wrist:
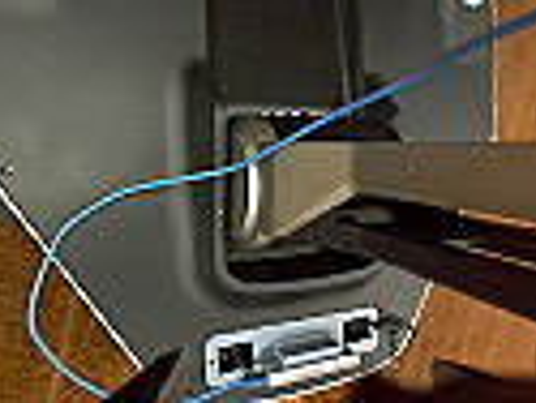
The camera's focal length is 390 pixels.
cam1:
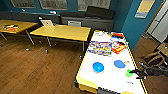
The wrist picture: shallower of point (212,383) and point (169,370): Point (169,370).
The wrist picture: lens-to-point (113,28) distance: 34 cm.
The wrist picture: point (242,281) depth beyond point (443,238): 11 cm.
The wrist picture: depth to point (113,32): 34 cm.
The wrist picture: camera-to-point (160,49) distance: 36 cm.
